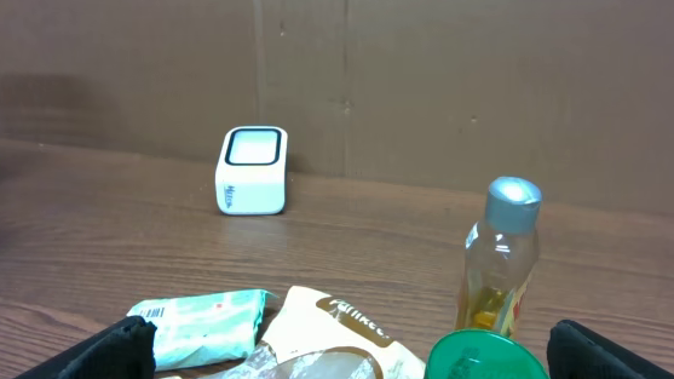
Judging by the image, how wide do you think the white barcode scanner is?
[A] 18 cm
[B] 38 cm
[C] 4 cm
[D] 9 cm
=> [D]
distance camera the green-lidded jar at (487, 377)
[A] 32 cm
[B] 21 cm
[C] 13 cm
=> [B]
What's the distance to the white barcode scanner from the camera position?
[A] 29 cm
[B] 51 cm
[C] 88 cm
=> [B]
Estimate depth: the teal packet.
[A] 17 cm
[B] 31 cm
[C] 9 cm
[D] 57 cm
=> [B]
